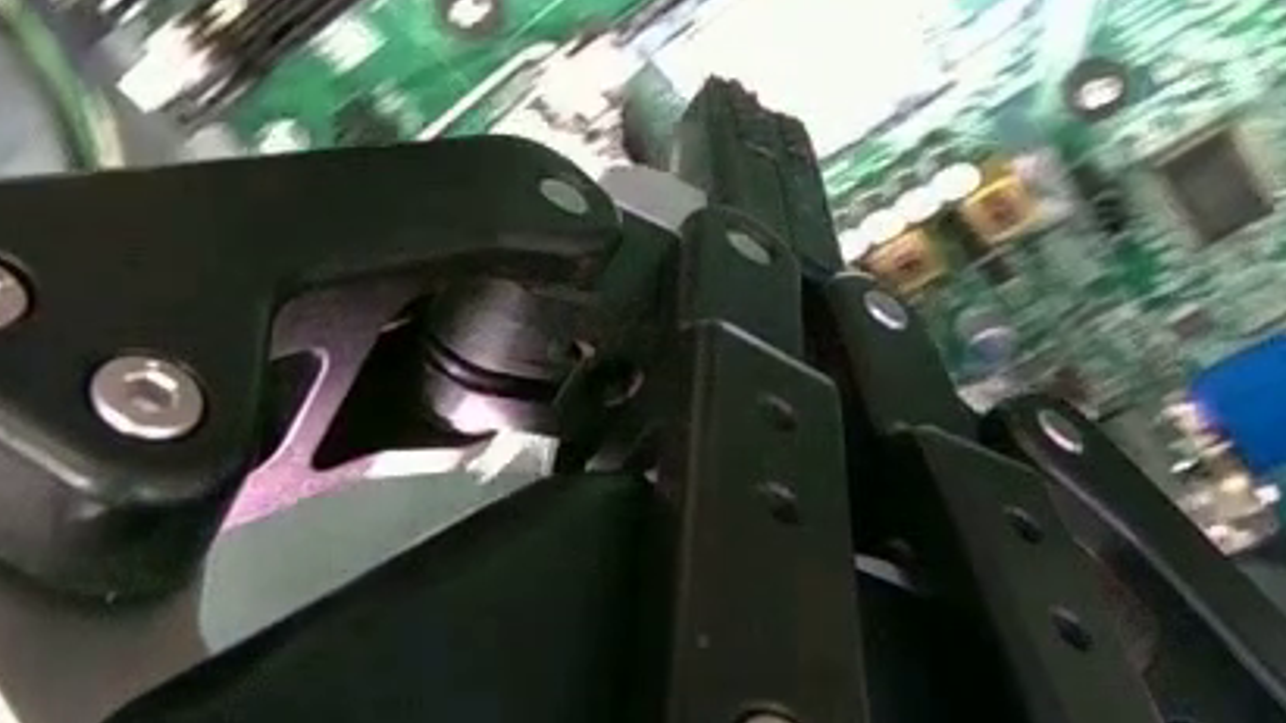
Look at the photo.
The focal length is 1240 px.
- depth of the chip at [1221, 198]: 22 centimeters.
